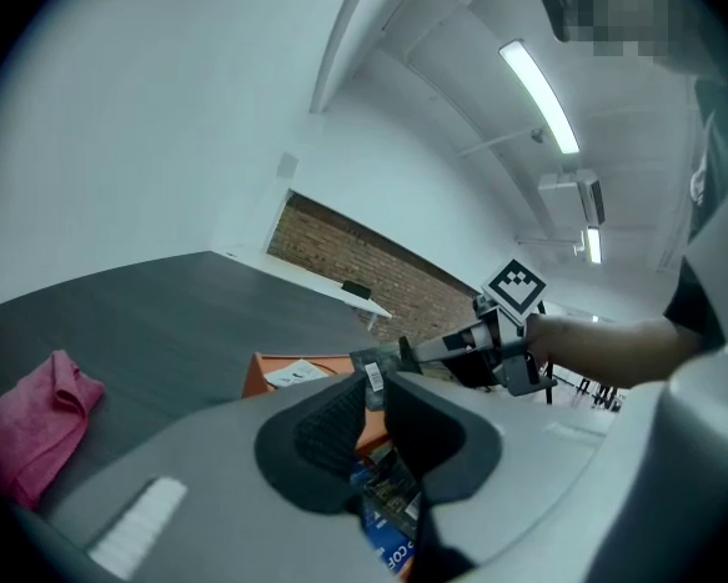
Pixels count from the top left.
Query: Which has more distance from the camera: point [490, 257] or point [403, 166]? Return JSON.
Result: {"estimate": "point [490, 257]"}
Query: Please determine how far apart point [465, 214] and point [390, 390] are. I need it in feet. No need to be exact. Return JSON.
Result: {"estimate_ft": 9}
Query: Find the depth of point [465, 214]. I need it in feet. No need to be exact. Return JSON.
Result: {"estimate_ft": 7}
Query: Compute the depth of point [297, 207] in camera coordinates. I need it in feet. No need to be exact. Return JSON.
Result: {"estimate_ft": 5}
